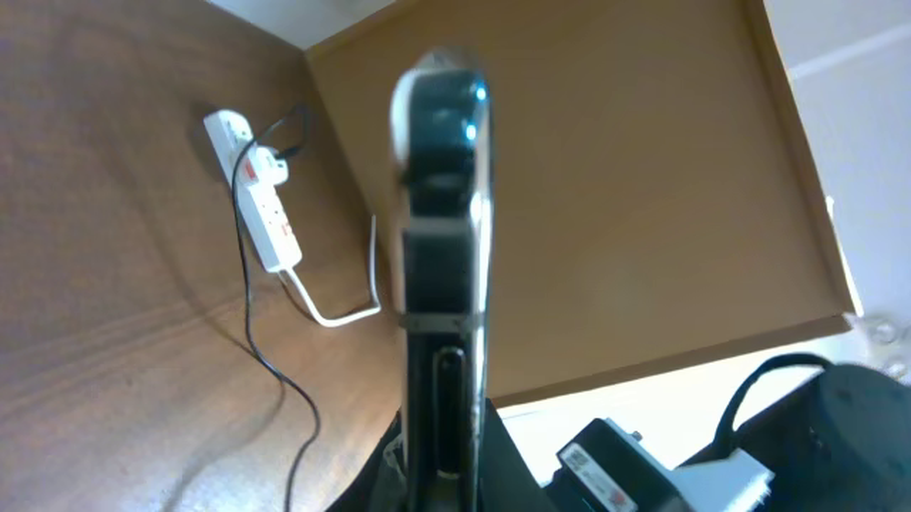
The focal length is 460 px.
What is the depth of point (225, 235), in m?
0.530
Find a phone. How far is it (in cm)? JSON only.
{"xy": [443, 243], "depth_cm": 5.4}
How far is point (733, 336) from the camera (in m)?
0.853
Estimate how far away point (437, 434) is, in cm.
6.2
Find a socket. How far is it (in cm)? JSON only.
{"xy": [256, 199], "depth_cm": 56.5}
